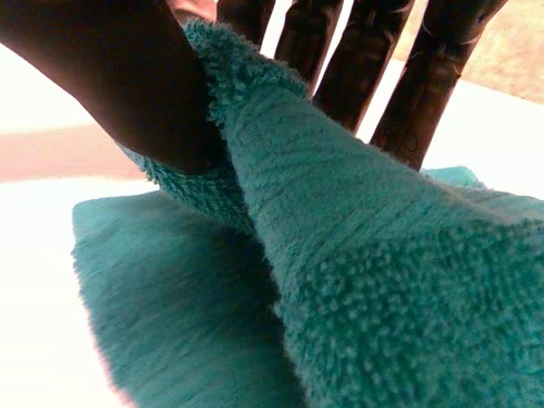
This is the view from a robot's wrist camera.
Of the point at (536, 12) and the point at (505, 171), the one nearer the lens is the point at (505, 171).
The distance between the camera and the point at (518, 10) comes out to sixty centimetres.
From the lens, the point at (491, 140) is about thirty-eight centimetres away.
From the lens, the point at (495, 19) is about sixty-three centimetres away.
The point at (523, 120) appears at a camera distance of forty-eight centimetres.
The depth of the point at (493, 84) is sixty-five centimetres.
